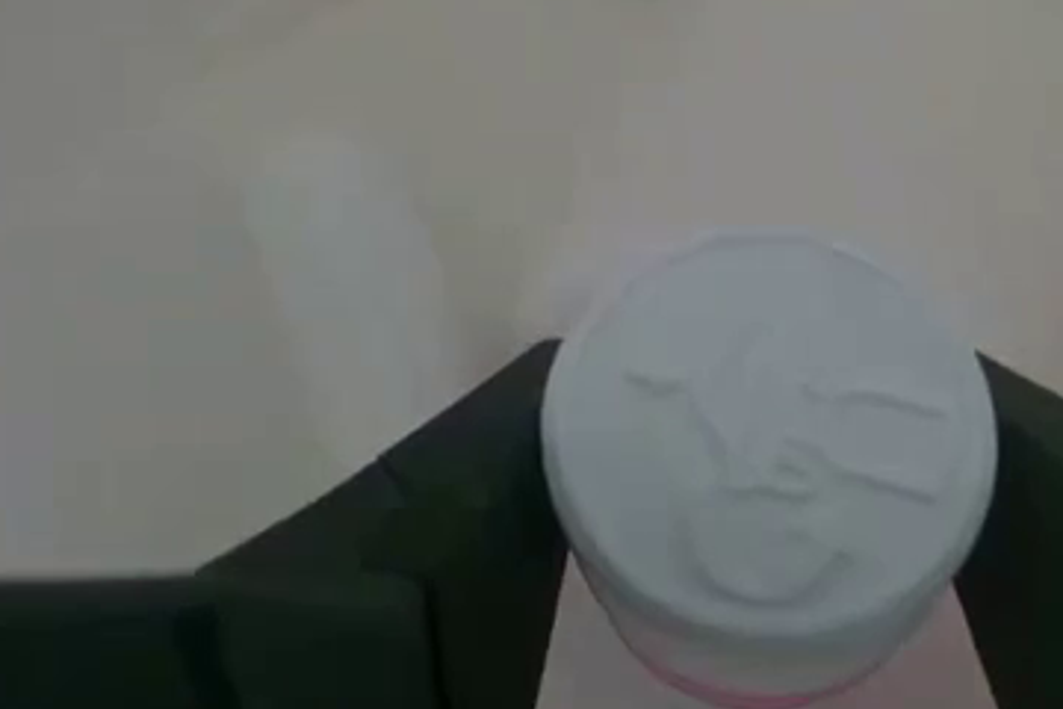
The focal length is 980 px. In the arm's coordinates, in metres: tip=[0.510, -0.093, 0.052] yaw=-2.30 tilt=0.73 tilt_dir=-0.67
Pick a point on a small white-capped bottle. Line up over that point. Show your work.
Small white-capped bottle: at (769, 453)
Spot straight below the gripper: (765, 404)
Offset right in the picture ≈ -0.001 m
Offset up in the picture ≈ -0.010 m
Picture right, in the arm's axes = (cos(yaw), sin(yaw)) = (cos(-2.30), sin(-2.30)) = (-0.666, -0.746)
Picture up, in the arm's axes = (-sin(yaw), cos(yaw)) = (0.746, -0.666)
Move = offset right * picture right + offset up * picture up = -0.001 * (-0.666, -0.746) + (-0.010) * (0.746, -0.666) = (-0.007, 0.007) m
Target = tip + move = (0.510, -0.093) + (-0.007, 0.007) = (0.503, -0.086) m
Length of the move = sqrt((-0.007)^2 + 0.007^2) = 0.010 m
Lined up before moving (within 0.02 m)? 0.010 < 0.02, so yes
